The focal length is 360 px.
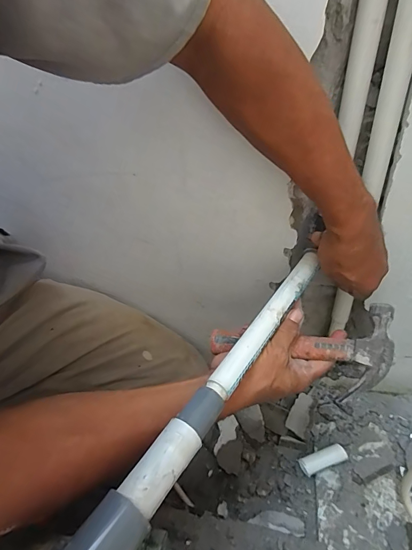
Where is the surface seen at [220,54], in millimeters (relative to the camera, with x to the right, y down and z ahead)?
(12, -176, 289)

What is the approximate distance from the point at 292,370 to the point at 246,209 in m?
0.211

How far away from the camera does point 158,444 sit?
288 mm

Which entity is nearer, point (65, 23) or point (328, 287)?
point (65, 23)

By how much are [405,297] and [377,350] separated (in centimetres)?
15.6

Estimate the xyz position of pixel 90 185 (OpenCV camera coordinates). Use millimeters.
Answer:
(-158, -122, 494)

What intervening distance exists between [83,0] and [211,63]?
0.357 ft

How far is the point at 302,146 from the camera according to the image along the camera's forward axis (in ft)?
1.082

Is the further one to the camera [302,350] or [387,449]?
[387,449]

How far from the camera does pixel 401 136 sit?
389 mm

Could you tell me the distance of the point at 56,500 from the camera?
27.4 cm

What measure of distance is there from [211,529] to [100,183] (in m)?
0.460

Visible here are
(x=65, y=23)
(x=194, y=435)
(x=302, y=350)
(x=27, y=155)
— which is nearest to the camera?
(x=65, y=23)

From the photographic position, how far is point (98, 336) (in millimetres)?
516

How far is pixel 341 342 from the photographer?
420 mm

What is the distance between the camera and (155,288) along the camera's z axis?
1.952ft

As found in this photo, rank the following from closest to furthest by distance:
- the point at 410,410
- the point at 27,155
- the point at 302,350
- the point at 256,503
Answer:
the point at 302,350, the point at 27,155, the point at 256,503, the point at 410,410

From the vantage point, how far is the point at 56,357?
48.0 centimetres

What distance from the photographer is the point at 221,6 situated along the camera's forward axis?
26.7cm

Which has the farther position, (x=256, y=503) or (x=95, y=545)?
(x=256, y=503)

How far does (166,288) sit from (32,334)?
20.8 centimetres

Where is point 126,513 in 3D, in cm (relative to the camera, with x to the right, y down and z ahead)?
(-5.5, 16.5, 25.0)

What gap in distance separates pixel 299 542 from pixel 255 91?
1.607 feet
